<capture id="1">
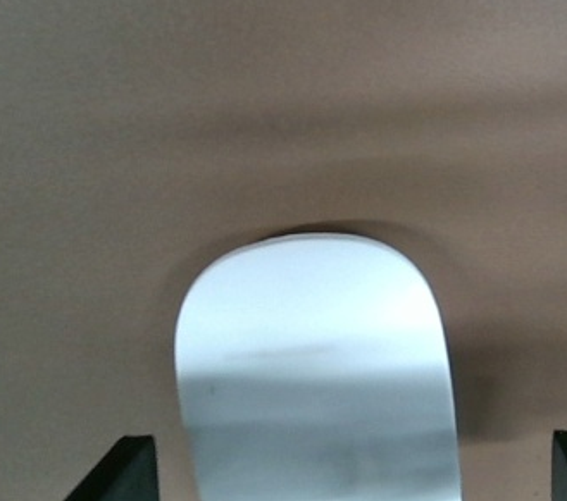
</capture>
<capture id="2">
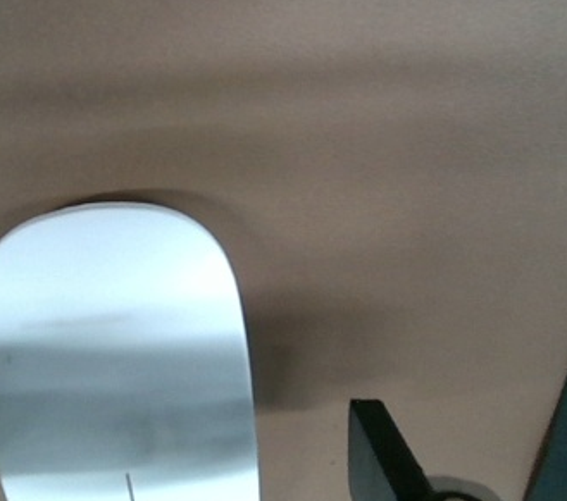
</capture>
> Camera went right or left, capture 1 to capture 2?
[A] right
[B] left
A
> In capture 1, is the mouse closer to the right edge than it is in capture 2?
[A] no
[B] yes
B
